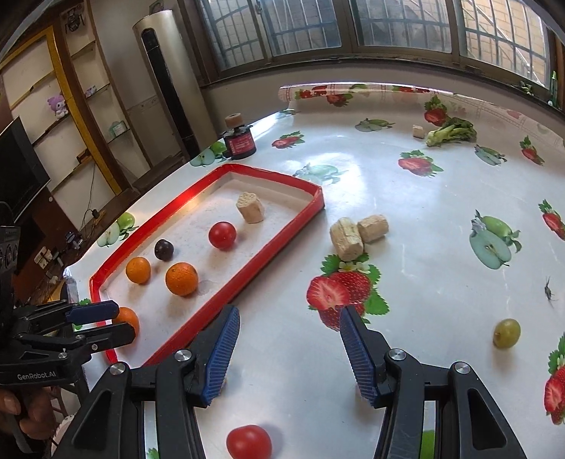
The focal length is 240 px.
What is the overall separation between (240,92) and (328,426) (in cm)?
202.2

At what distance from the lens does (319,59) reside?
1.151m

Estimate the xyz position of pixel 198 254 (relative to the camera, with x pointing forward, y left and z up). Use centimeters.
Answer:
(27.6, 10.4, -2.9)

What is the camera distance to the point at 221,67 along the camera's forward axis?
175.2 cm

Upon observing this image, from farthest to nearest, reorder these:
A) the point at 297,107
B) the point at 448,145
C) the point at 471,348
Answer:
the point at 297,107 → the point at 448,145 → the point at 471,348

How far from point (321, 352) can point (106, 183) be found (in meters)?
2.250

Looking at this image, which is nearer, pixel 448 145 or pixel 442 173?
pixel 442 173

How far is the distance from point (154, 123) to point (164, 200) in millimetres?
1922

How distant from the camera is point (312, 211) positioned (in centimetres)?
25.9

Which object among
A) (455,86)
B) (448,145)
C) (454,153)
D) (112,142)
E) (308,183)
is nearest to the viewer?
(308,183)

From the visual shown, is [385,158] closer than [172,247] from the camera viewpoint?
No

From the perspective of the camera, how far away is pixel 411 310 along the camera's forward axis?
0.168m

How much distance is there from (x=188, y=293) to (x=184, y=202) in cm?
17.7

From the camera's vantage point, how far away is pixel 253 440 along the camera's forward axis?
10.3cm

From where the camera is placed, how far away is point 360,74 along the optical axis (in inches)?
42.23

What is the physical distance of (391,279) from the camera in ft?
0.639

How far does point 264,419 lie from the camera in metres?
0.131

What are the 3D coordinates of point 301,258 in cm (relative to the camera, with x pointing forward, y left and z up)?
(23.8, -2.0, -3.0)

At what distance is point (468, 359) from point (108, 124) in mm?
2355

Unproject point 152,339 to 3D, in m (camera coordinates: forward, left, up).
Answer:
(0.199, 0.139, -0.112)

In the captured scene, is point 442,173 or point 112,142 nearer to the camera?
point 442,173

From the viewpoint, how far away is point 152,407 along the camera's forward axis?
0.472 ft

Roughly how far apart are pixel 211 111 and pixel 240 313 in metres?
2.229
